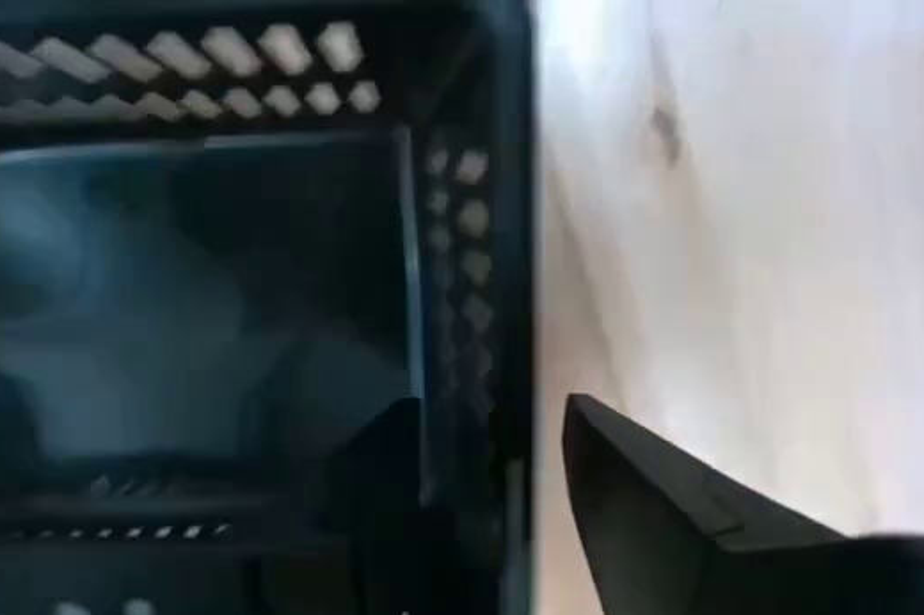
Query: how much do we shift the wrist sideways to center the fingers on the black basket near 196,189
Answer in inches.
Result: 2.4 in left
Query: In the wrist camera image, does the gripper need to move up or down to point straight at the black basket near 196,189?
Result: Up
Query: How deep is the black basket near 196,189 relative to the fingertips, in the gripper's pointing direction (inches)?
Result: 1.1 in
